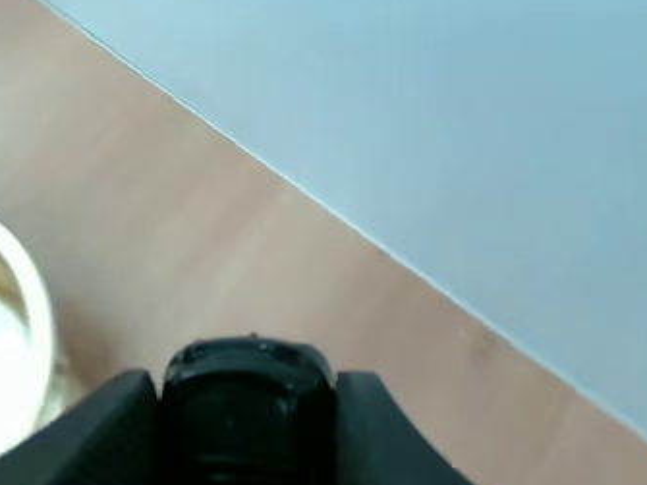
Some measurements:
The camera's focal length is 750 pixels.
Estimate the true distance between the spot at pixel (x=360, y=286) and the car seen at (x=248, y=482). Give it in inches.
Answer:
Around 11.0 inches, point to point.
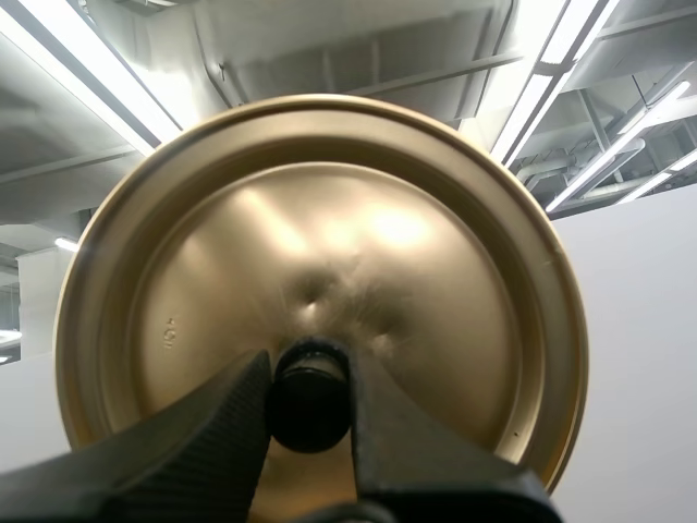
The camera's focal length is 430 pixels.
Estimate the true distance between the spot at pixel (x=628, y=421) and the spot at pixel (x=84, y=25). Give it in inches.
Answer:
Around 67.4 inches, point to point.
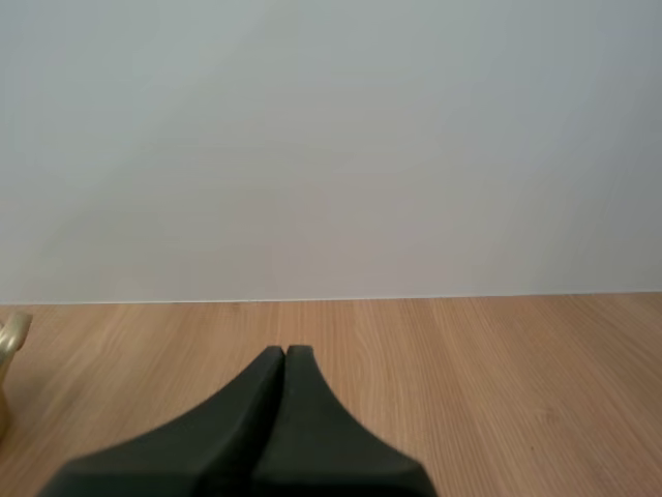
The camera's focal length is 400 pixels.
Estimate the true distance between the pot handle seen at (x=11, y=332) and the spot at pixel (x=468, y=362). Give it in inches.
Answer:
Around 13.5 inches, point to point.
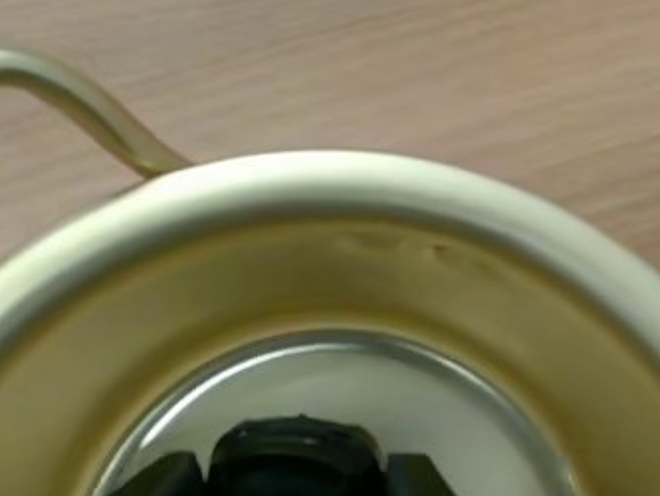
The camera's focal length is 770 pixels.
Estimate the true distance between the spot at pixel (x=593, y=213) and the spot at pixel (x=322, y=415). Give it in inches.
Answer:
Around 3.4 inches, point to point.
